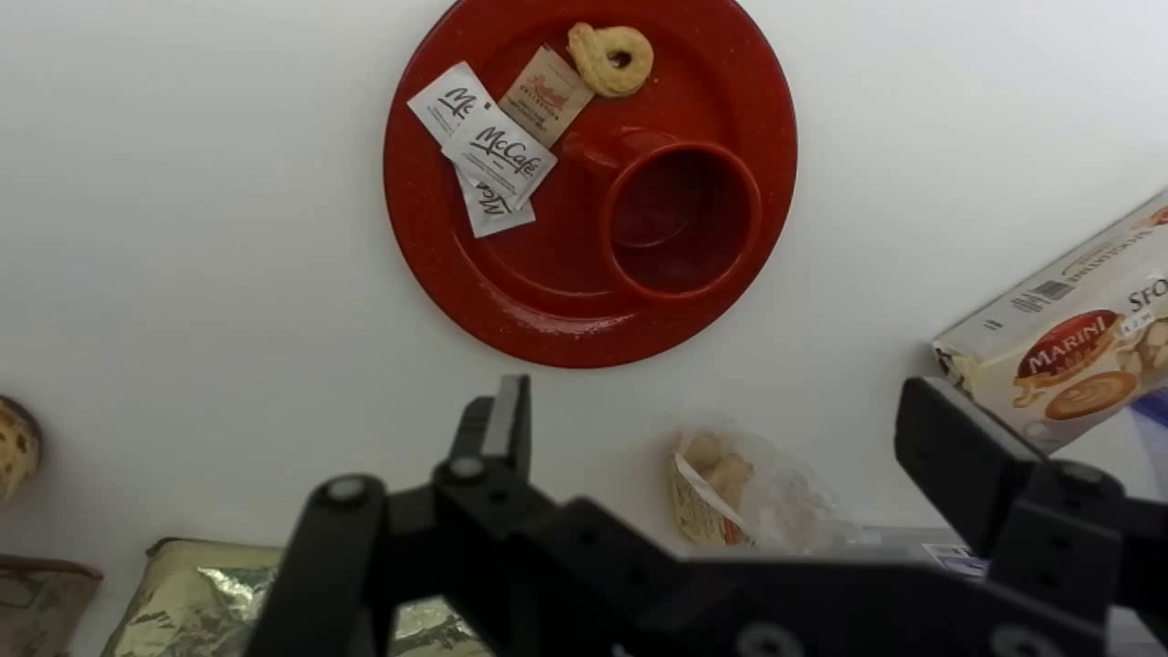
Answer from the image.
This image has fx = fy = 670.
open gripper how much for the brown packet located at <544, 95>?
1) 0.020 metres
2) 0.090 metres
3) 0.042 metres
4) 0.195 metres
3)
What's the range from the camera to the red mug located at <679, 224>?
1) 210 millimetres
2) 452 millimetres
2)
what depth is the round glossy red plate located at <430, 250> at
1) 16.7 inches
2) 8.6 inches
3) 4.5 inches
1)
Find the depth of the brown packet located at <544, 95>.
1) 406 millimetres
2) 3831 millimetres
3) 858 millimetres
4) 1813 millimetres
1)
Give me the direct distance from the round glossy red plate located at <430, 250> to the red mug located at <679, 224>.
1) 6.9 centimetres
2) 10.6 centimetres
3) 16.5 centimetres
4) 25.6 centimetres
3)
